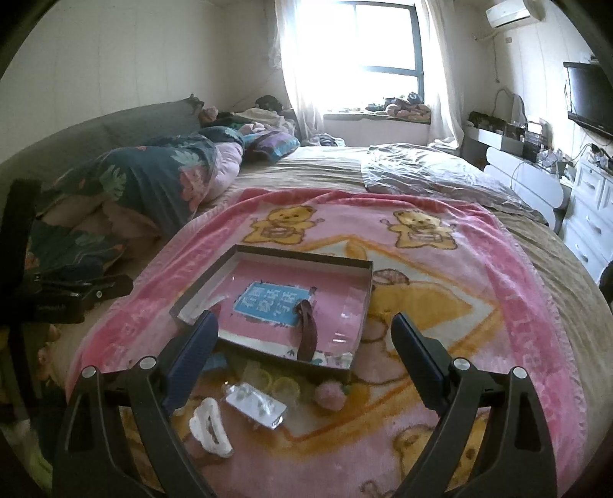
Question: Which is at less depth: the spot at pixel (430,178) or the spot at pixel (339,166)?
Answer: The spot at pixel (430,178).

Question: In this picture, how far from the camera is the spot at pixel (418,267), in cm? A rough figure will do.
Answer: ~45 cm.

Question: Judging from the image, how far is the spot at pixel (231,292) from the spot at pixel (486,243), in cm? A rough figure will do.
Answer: ~63 cm.

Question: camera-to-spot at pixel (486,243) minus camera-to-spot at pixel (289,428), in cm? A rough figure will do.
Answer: ~27 cm.

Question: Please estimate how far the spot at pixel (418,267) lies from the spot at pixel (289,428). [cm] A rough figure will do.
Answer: ~38 cm.

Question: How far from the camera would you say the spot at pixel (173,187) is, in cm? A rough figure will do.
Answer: ~57 cm.

